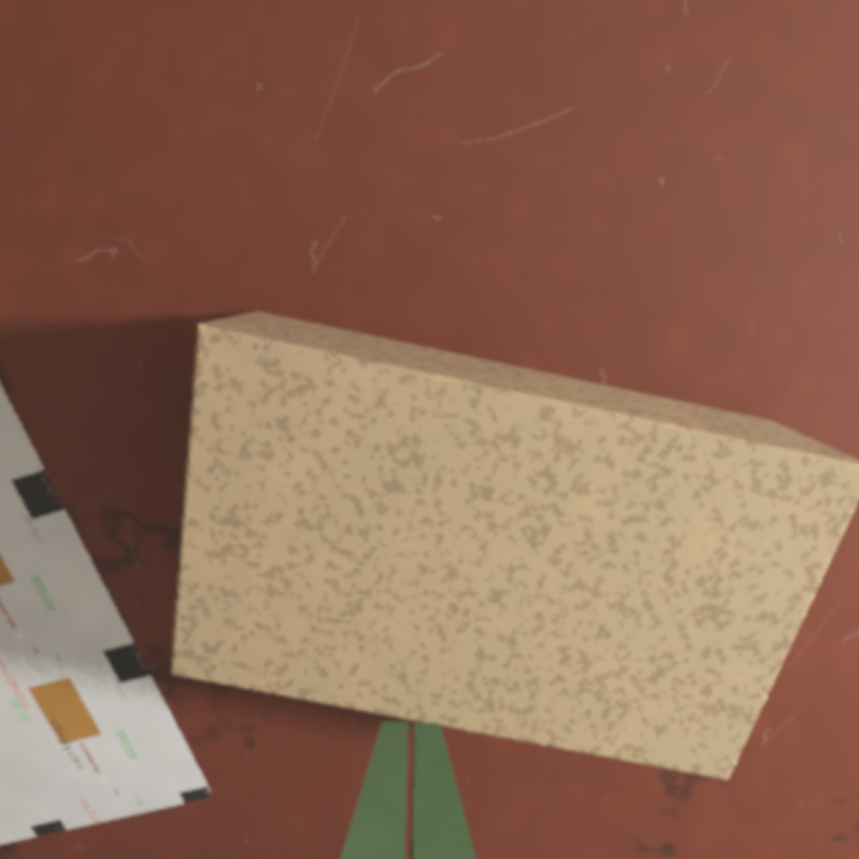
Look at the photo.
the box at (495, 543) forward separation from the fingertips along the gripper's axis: 4.0cm
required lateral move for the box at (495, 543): right
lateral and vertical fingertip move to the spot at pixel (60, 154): left: 8.2cm, up: 9.5cm
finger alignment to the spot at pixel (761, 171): right: 7.9cm, up: 9.0cm
